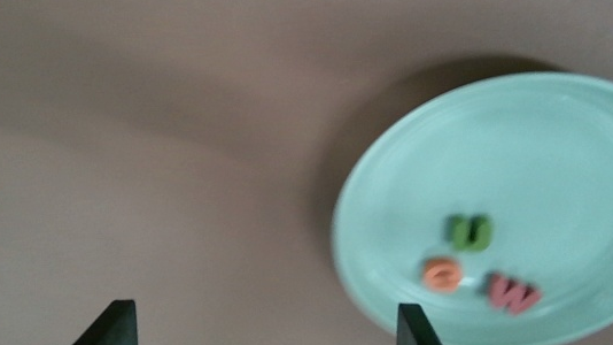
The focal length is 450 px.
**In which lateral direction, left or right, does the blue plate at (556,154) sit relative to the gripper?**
It's right for the blue plate at (556,154).

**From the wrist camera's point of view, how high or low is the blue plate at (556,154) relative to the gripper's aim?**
Around 1.9 in up, I think.

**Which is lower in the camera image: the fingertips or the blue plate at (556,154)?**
In the camera image, the fingertips appear lower than the blue plate at (556,154).

